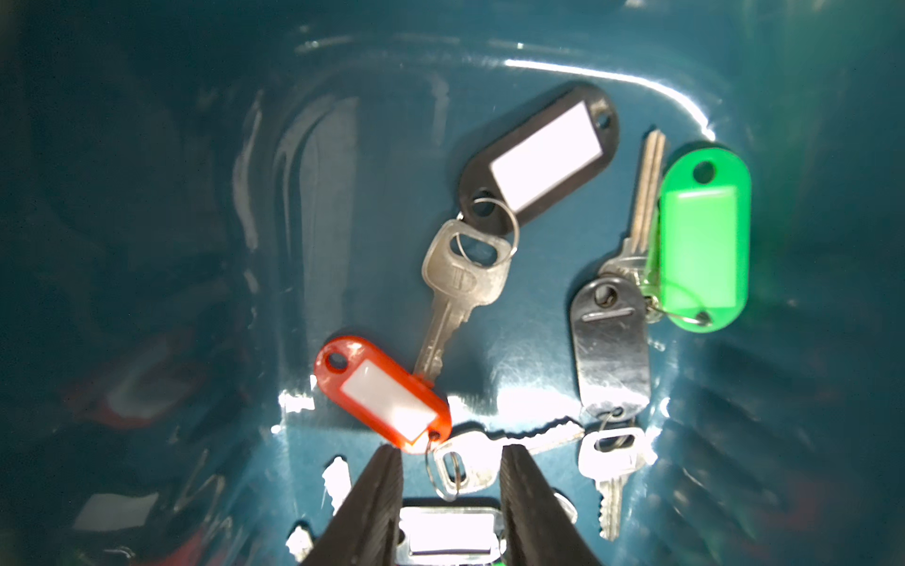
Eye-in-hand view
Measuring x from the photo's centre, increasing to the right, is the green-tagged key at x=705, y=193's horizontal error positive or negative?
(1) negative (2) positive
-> 2
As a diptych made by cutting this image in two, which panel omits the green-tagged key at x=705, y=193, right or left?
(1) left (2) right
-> 1
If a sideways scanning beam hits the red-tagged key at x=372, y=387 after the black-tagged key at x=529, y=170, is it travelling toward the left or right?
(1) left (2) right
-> 1
